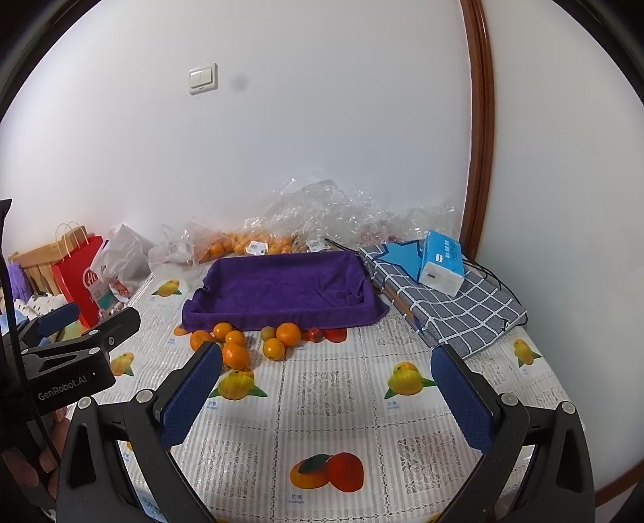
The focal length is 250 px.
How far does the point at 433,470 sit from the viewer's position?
201 millimetres

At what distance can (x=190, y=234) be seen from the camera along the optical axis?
0.52 meters

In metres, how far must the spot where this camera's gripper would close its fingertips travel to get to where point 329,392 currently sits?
0.22

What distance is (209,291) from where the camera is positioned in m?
0.47

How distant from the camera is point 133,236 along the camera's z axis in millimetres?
592

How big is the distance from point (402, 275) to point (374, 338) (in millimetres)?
156

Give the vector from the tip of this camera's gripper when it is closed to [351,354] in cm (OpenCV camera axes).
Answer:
(3.7, 9.0, 24.3)

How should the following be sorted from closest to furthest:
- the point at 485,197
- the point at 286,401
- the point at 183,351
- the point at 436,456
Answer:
the point at 436,456, the point at 286,401, the point at 183,351, the point at 485,197

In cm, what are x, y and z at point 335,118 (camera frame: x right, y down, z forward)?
(2.4, -41.7, 56.9)

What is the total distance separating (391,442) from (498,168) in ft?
2.37

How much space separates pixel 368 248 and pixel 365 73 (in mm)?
485

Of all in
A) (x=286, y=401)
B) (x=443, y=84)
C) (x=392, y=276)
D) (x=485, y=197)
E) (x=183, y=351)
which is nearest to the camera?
(x=286, y=401)

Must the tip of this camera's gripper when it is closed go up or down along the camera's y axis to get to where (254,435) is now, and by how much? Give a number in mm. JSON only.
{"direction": "down", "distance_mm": 165}

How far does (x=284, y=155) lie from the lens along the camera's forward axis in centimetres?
61.8

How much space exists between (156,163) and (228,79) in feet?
1.12

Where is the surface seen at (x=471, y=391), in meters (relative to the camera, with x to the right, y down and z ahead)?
(0.052, 0.042, 0.070)

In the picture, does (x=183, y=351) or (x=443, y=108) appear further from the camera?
(x=443, y=108)

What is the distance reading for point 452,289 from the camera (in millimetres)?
457

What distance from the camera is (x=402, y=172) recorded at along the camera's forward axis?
2.132 ft

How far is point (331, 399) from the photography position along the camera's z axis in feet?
0.99

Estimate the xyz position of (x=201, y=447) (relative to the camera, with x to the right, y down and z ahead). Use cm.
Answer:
(-15.8, 22.0, 22.6)

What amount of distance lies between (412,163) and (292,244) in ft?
1.37

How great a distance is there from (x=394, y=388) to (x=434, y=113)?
2.295 ft

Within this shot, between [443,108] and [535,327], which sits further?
[443,108]

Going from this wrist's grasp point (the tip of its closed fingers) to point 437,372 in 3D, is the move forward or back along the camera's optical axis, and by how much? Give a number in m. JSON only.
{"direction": "back", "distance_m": 0.030}

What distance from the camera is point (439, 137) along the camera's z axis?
59.2 cm

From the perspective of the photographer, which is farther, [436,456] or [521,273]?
[521,273]
